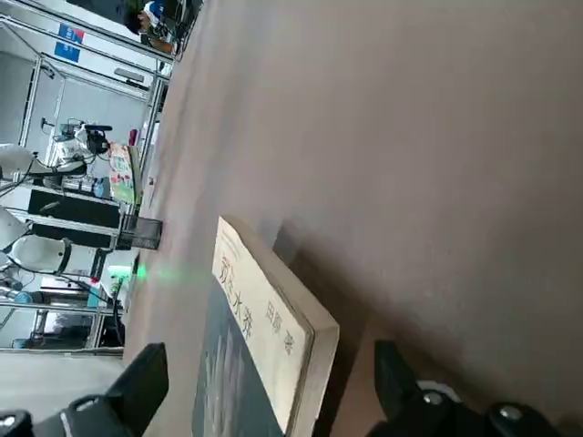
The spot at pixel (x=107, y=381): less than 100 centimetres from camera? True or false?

false

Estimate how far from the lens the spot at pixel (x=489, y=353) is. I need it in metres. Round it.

0.11 metres.

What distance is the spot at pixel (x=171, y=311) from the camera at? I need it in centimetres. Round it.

Maybe 58 centimetres.

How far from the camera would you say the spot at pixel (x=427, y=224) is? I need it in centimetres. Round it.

Depth: 15 centimetres.

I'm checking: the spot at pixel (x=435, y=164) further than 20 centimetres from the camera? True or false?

false

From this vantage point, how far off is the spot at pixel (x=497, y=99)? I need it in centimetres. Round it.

It's roughly 13 centimetres from the lens.

